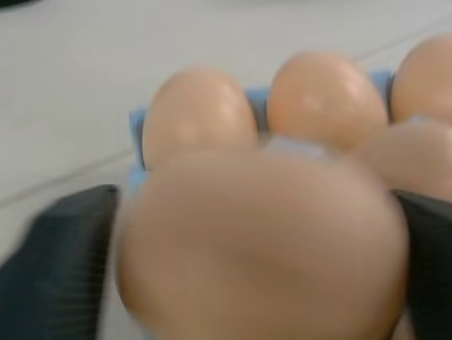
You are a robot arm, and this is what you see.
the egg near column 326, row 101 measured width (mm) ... 39
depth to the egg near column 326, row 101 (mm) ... 160
